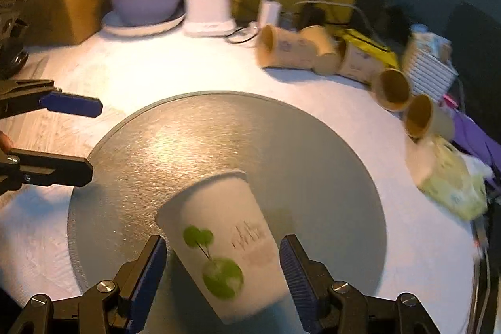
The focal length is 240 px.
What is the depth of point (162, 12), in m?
0.377
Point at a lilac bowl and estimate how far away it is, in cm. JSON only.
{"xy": [150, 8], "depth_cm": 35.4}
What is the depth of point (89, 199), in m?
0.205
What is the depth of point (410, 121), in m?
0.309
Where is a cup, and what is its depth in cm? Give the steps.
Location: (213, 224)
Opposite edges: (185, 269), (267, 225)
Span in the image = √((267 − 185)² + (269 − 225)²) = 93 px
Real span ≈ 5.4 cm
Depth = focal length × real span / span in the image = 240 × 5.4 / 93 = 13.9 cm
